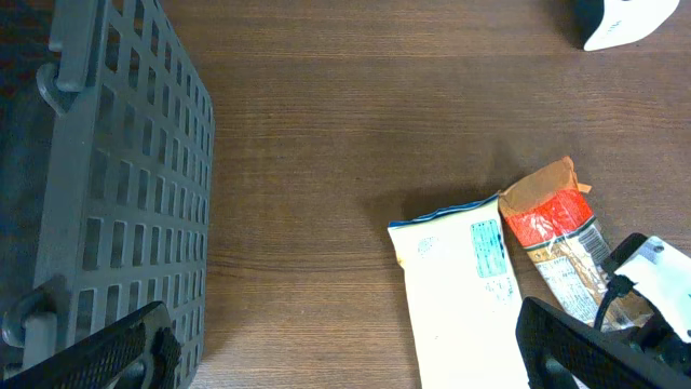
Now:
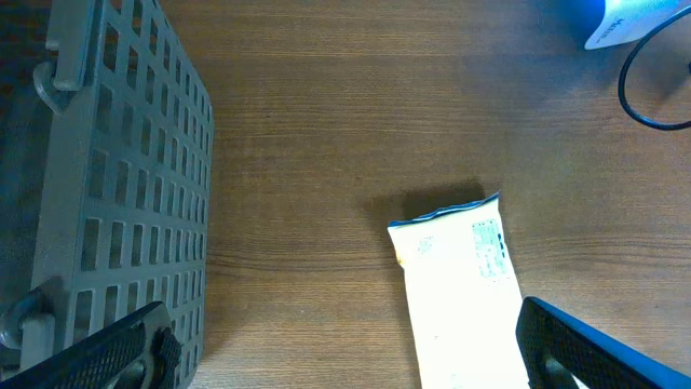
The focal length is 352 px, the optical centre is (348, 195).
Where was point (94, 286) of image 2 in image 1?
[96, 286]
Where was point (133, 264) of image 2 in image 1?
[134, 264]
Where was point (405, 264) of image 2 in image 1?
[404, 264]
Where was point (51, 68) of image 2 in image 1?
[54, 69]
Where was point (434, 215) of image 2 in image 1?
[434, 216]
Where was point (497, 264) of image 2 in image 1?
[496, 264]
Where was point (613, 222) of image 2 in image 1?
[613, 222]
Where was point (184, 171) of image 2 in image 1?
[184, 171]
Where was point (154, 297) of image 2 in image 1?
[155, 297]
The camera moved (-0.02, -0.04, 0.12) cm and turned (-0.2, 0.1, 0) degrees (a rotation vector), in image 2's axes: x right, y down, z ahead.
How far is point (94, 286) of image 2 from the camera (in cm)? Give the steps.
Same point in image 1: (96, 286)
Lens distortion: small
Without the rotation = (96, 286) rotated by (0.2, -0.1, 0) degrees = (95, 285)
Shift in x = 95 - 94 = 1 px, too small to triangulate
Depth by eye ≈ 18.5 cm
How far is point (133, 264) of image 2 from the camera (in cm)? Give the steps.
Same point in image 1: (134, 264)
Lens distortion: small
Without the rotation = (134, 264) rotated by (0.2, -0.1, 0) degrees = (133, 263)
Shift in y = 263 - 264 = -1 px, too small to triangulate
Depth by eye ≈ 23.0 cm
